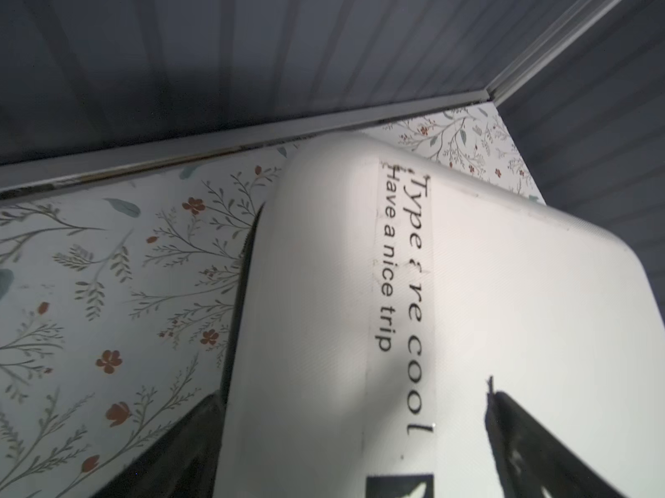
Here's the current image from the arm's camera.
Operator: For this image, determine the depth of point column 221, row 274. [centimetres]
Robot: 29.5 centimetres.
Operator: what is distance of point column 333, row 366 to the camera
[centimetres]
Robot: 9.7 centimetres.
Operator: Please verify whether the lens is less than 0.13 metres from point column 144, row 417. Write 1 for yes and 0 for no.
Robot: 0
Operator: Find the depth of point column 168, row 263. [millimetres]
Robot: 281 millimetres.
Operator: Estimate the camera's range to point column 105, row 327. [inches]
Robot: 10.0 inches.
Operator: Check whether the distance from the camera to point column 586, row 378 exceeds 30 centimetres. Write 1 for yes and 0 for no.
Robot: 0
